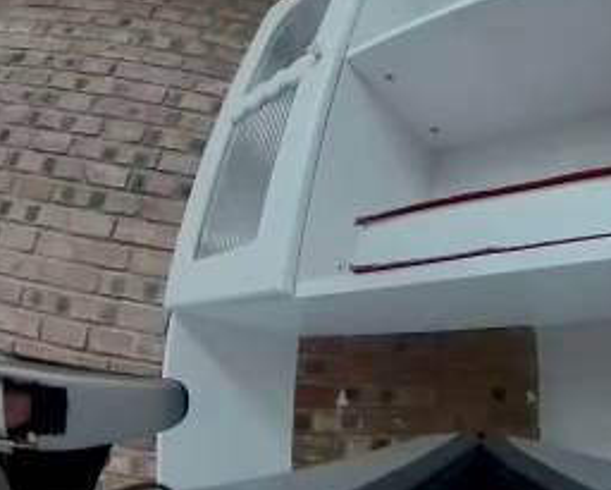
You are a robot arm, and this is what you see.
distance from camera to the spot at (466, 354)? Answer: Around 806 millimeters
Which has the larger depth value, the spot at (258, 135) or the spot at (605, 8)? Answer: The spot at (258, 135)
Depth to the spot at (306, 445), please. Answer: Around 745 millimeters
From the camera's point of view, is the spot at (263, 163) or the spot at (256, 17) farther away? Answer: The spot at (256, 17)
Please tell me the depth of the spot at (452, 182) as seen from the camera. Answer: Around 555 millimeters
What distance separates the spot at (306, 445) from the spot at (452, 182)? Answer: Around 612 millimeters
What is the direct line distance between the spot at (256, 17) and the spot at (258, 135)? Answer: Around 769 millimeters
